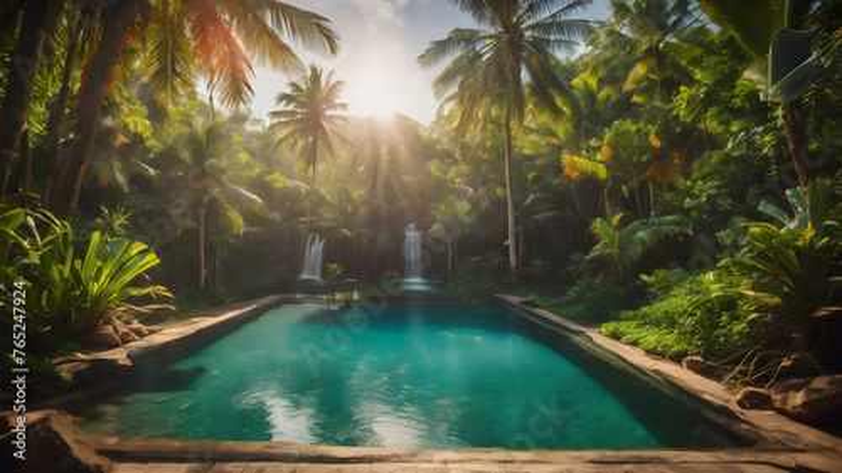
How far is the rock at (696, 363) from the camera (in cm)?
440.2
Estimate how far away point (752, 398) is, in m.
3.418
